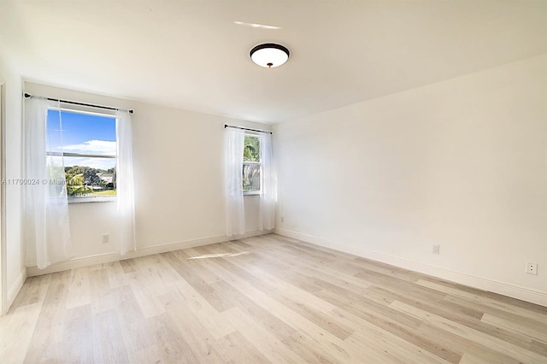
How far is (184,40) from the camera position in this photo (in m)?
2.01

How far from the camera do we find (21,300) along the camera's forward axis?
2316 mm

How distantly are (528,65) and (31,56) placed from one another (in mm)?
4960

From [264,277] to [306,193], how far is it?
2059 millimetres

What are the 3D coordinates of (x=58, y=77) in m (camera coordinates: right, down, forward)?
(-2.58, -1.26, 2.78)

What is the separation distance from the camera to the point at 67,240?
3.05m

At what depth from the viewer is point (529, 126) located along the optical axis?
2.32 meters

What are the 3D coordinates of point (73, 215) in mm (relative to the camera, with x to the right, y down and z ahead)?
(-2729, 460, 3154)

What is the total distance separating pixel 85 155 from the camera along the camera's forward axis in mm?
3264

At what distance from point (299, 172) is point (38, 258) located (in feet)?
13.3

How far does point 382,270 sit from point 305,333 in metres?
1.78

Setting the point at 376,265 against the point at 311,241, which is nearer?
the point at 376,265

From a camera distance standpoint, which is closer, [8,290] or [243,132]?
[8,290]

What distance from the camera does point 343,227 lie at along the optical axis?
3.95 meters

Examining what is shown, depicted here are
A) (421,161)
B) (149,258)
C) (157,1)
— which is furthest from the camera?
(149,258)

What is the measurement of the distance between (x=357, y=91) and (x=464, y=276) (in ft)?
8.62

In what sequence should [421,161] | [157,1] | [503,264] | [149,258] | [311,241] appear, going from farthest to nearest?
1. [311,241]
2. [149,258]
3. [421,161]
4. [503,264]
5. [157,1]

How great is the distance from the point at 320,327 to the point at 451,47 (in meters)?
2.74

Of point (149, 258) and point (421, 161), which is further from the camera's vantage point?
point (149, 258)

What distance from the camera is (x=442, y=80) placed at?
9.29 ft

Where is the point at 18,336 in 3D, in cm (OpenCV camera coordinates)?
(-198, 119, 179)

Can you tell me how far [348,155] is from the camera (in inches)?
152

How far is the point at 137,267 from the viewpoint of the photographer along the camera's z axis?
3209 millimetres
